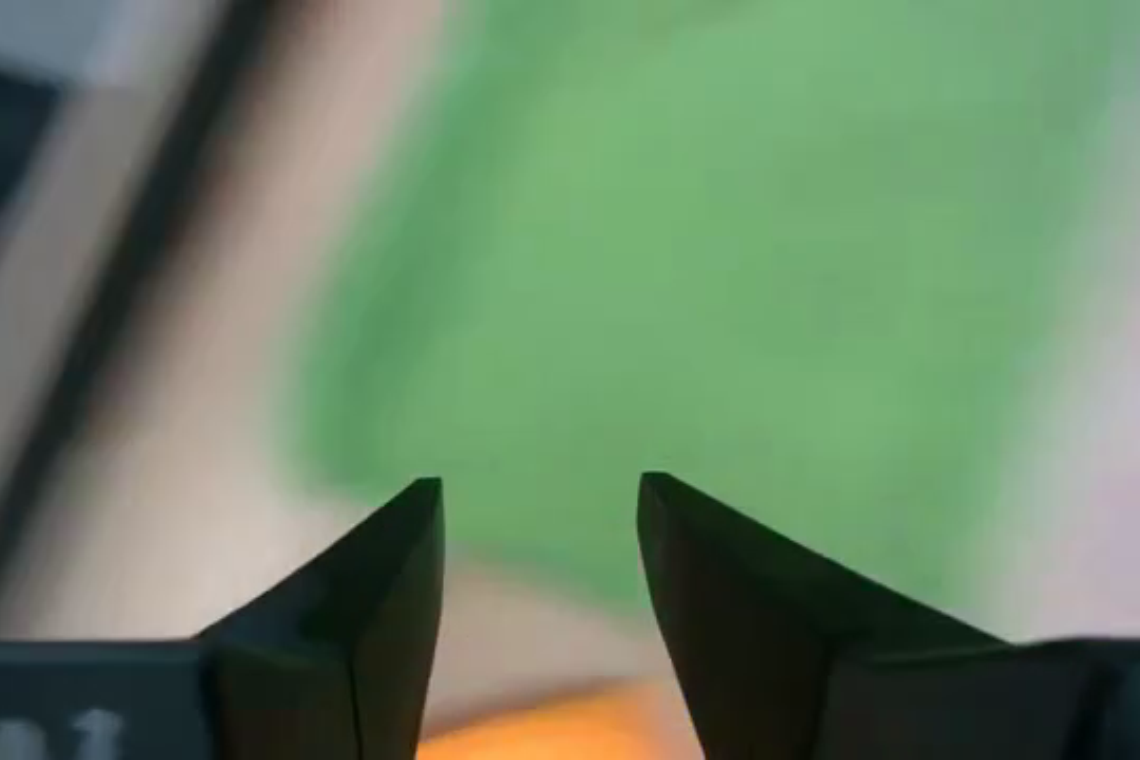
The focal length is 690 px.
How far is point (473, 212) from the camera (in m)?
0.20
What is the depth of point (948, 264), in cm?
19.3
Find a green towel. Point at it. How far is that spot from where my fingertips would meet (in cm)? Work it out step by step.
Where the fingertips would meet: at (538, 506), depth ~ 11.0 cm
Green towel: at (701, 273), depth ~ 19.6 cm
Ahead = object depth - fingertip depth = 19.6 - 11.0 = 8.6 cm
Right of the fingertips ~ 5.5 cm
Down from the fingertips ~ -5.2 cm
Total distance = sqrt(ahead**2 + right**2 + down**2) = sqrt(8.6**2 + 5.5**2 + (-5.2)**2) = 11.5 cm
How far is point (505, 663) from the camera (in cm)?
18.6
